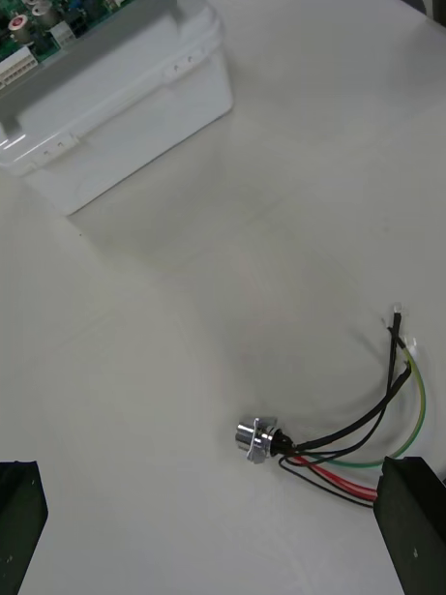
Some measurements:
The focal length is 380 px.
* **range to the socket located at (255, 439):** 30 centimeters
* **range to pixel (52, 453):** 34 centimeters
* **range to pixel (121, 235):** 41 centimeters
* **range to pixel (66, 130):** 34 centimeters
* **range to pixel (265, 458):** 29 centimeters
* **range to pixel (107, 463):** 32 centimeters
